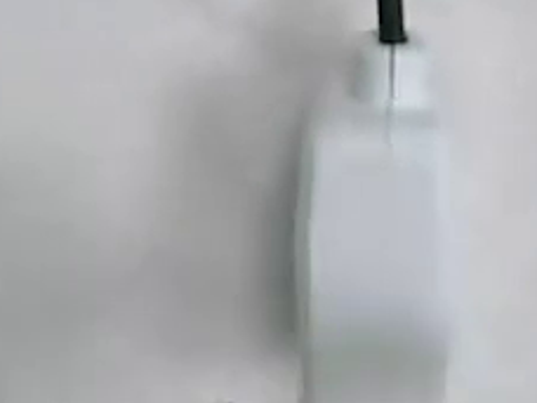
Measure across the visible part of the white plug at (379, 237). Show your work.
Actual size ≈ 2.2 cm
Opposite edges: (299, 239), (445, 236)
Size in the image = √((445 - 299)² + (239 - 236)²) = 146 px
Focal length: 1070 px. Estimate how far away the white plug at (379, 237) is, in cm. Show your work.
Distance = focal length × actual size / size in the image = 1070 × 2.2 / 146 = 16.1 cm
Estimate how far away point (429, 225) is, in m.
0.162
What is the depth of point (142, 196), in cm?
16.3
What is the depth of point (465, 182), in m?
0.159
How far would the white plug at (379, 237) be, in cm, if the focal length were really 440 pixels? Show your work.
Distance = focal length × actual size / size in the image = 440 × 2.2 / 146 = 6.6 cm
